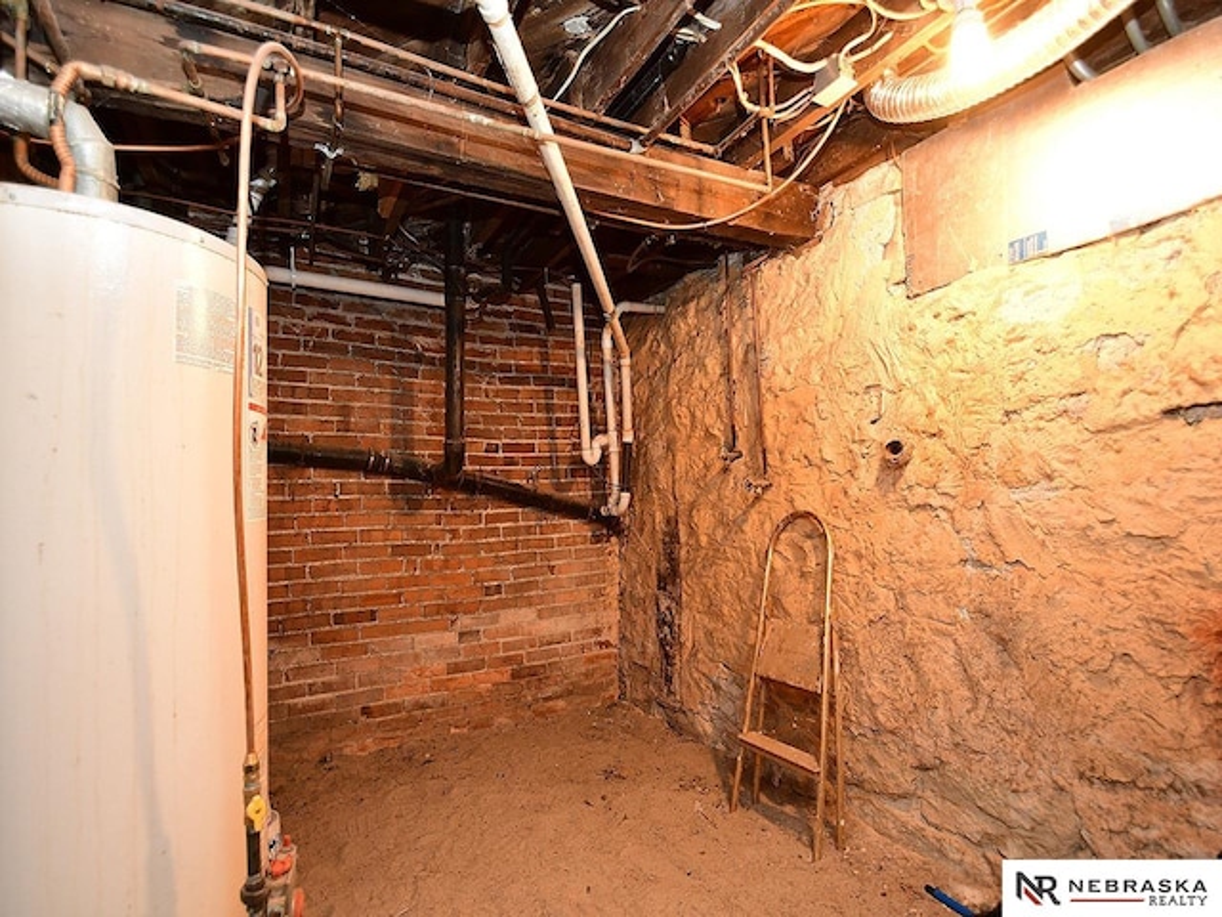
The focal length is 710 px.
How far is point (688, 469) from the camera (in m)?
2.820
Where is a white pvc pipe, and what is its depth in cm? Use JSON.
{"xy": [613, 434], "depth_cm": 295.8}
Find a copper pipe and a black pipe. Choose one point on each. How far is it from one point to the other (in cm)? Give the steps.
Copper pipe: pixel (239, 346), depth ≈ 128.5 cm
Black pipe: pixel (428, 474), depth ≈ 280.3 cm
Gap in the image plane ≈ 27.0 cm
Depth gap = 280.3 − 128.5 = 151.8 cm
Straight-line distance = √(gap in the image plane² + depth gap²) = √(27.0² + 151.8²) = 154.2 cm
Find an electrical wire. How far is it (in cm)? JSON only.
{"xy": [755, 203], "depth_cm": 211.8}
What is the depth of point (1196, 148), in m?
1.492
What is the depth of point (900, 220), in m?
2.041
